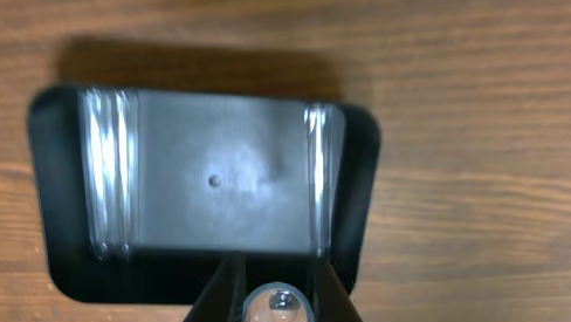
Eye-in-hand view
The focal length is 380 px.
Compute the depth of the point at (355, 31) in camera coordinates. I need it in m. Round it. 0.23m
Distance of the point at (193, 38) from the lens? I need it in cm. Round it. 22cm
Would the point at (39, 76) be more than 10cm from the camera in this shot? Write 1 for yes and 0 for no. 1
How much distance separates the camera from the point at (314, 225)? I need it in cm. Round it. 26cm
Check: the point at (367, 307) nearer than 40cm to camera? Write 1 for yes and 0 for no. 1
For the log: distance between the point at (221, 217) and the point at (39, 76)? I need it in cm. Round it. 14cm
